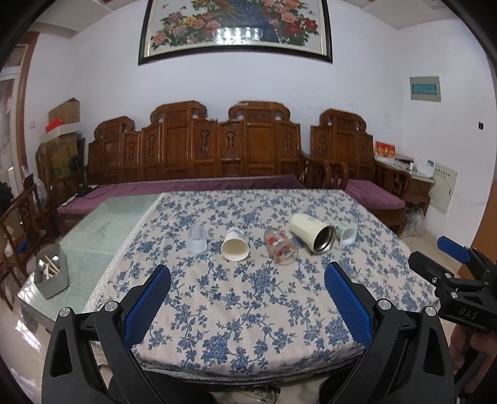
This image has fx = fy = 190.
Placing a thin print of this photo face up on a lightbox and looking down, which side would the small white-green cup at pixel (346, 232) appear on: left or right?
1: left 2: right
2
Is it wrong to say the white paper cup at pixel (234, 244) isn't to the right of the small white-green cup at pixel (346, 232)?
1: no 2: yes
1
